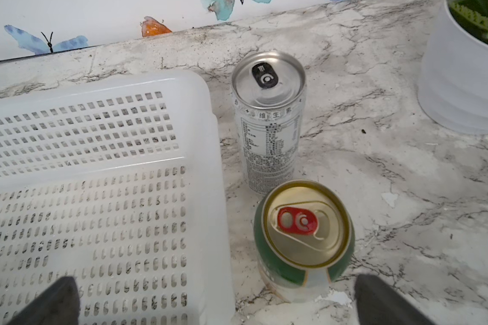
What's the left-right separation from the fingertips to the gold-topped green can at pixel (303, 232) in cm?

It's 5.7cm to the right.

How far past the fingertips, in the pointing direction, is the slim silver can at pixel (268, 125) in cm?

12.5cm more.

The gold-topped green can at pixel (303, 232) — how far ahead of the fingertips along the approach axis in cm?

The gold-topped green can at pixel (303, 232) is 7.2cm ahead.

Is the slim silver can at pixel (268, 125) found on the right side of the jaws from the camera's view? True or false?

true

